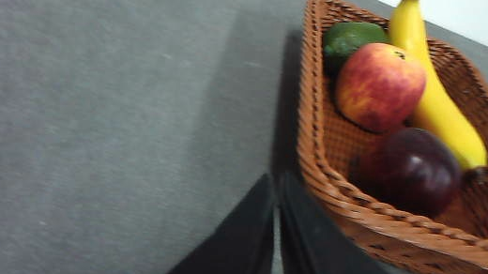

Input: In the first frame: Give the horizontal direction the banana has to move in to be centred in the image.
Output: left
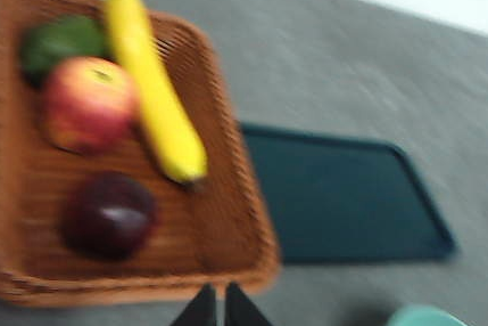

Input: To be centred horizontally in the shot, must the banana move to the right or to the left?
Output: right
